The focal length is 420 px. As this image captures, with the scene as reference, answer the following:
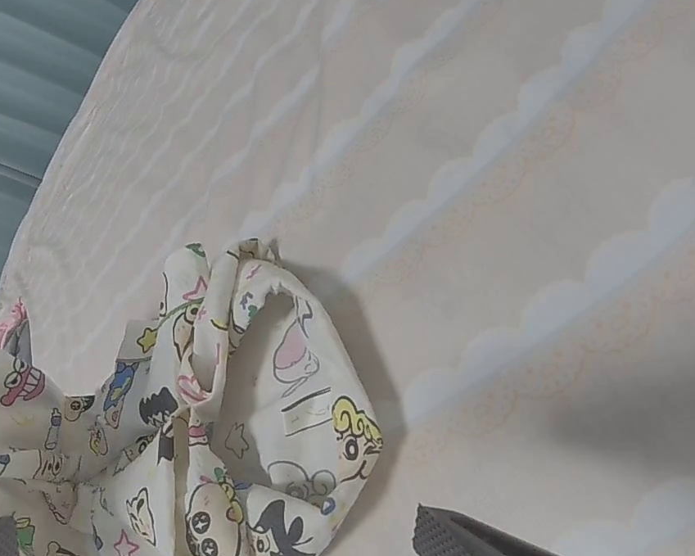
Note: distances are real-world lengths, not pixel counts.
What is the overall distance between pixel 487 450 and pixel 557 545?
0.136 feet

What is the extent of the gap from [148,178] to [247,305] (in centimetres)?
31.2

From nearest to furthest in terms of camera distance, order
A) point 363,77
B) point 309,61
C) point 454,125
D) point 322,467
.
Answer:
point 322,467 → point 454,125 → point 363,77 → point 309,61

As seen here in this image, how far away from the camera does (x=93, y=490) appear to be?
0.804ft

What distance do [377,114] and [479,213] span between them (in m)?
0.091

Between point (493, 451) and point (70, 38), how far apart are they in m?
1.625

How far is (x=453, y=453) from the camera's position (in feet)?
0.527

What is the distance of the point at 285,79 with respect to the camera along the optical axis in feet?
1.042

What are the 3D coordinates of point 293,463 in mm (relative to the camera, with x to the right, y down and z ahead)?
(-23, 90, 195)

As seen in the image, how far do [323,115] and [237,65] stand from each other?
0.586ft

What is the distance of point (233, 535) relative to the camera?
0.163 meters

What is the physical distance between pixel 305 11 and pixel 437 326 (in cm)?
28.8

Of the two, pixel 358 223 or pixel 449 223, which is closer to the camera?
pixel 449 223

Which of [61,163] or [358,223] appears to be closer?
[358,223]

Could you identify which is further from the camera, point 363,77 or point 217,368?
point 363,77

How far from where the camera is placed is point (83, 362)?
0.415 m

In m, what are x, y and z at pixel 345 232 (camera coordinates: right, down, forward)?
(0.000, -0.024, 0.234)

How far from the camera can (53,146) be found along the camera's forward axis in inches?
52.91

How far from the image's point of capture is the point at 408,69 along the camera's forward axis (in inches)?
9.29

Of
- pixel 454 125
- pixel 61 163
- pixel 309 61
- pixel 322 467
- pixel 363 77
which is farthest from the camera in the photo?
pixel 61 163

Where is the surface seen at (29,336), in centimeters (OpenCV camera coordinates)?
(-57.8, 10.5, 63.0)

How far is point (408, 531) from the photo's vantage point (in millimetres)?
157

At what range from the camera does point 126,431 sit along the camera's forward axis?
0.250 metres
